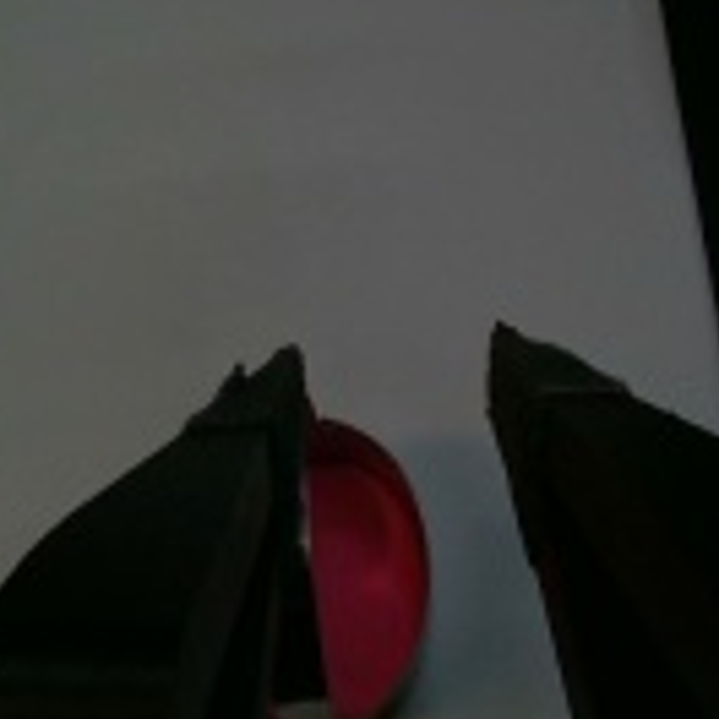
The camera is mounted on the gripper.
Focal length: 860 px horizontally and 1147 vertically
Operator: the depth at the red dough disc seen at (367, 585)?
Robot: Around 21.9 centimetres.
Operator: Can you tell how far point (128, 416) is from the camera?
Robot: Around 24.6 centimetres.
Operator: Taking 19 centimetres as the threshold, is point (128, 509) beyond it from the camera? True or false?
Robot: False.
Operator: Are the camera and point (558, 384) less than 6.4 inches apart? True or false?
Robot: True.
